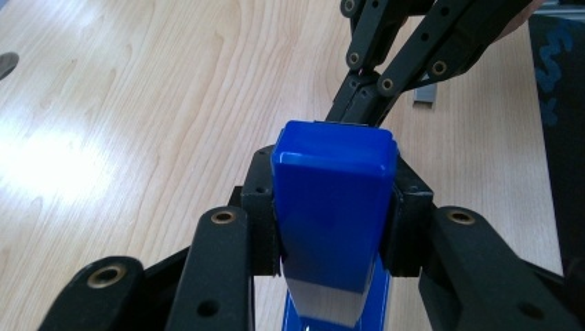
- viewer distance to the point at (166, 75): 27.1 cm
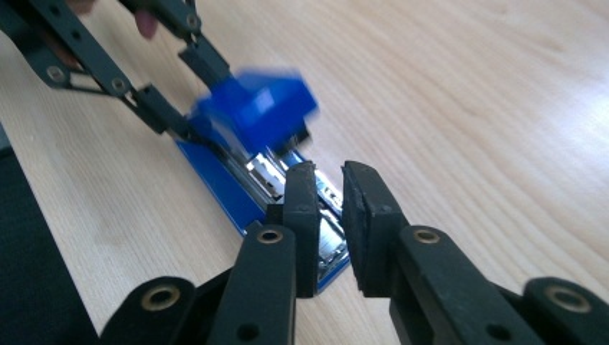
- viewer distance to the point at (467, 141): 20.1 cm
